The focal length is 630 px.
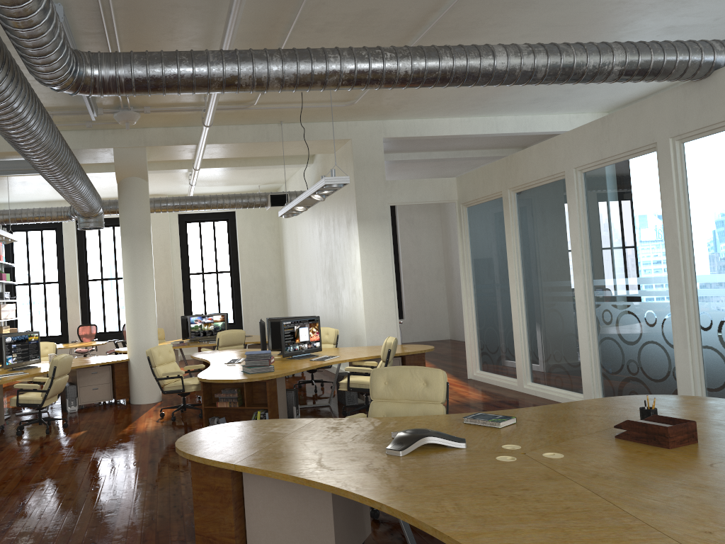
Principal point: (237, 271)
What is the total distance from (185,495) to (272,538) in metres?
1.77

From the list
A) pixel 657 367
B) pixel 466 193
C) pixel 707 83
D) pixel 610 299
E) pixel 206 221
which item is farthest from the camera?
pixel 206 221

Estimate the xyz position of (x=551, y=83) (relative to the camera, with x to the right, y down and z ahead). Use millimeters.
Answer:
(2793, -1674, 5571)

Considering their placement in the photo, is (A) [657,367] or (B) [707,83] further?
(A) [657,367]

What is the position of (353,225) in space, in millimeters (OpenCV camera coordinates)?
(1977, -787, 10648)

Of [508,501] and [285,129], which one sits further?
[285,129]

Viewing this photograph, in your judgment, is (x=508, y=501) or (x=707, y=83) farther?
(x=707, y=83)

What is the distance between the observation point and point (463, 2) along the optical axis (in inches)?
246

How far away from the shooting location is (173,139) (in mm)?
10140

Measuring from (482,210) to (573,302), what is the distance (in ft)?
8.24

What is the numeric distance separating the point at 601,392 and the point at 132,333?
667 centimetres

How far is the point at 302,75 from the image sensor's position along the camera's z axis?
5.18 meters

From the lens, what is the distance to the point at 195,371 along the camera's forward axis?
9178mm

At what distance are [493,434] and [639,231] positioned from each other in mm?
4301

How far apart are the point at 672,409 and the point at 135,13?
17.9 ft

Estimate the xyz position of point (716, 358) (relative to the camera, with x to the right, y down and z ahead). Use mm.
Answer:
(4513, 810, 5915)

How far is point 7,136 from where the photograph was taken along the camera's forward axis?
605 cm

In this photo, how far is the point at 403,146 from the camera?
41.7ft

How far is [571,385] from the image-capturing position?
8068 mm

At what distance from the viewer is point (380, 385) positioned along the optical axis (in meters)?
5.10

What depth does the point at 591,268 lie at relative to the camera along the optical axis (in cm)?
755

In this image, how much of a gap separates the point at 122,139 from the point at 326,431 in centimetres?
710

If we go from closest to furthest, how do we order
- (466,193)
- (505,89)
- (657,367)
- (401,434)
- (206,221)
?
(401,434) → (657,367) → (505,89) → (466,193) → (206,221)
